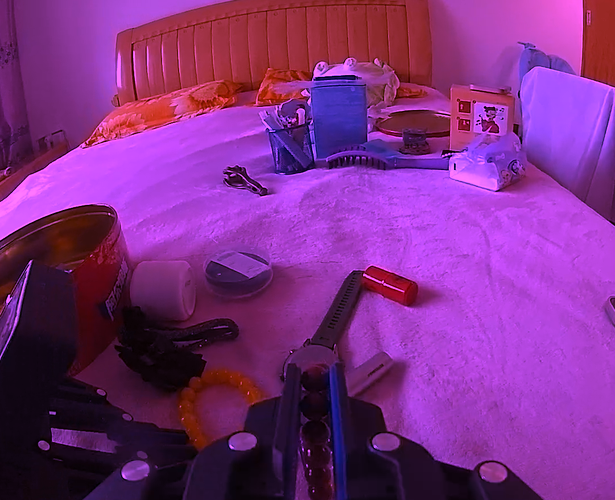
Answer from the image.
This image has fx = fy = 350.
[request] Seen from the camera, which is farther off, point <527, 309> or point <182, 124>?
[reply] point <182, 124>
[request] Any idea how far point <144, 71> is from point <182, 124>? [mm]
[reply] ~856 mm
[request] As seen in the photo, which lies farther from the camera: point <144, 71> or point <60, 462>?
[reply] point <144, 71>
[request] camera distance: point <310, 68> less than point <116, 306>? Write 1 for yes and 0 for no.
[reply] 0
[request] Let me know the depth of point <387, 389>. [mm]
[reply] ~237 mm
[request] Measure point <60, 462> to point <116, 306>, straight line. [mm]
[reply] ~206 mm
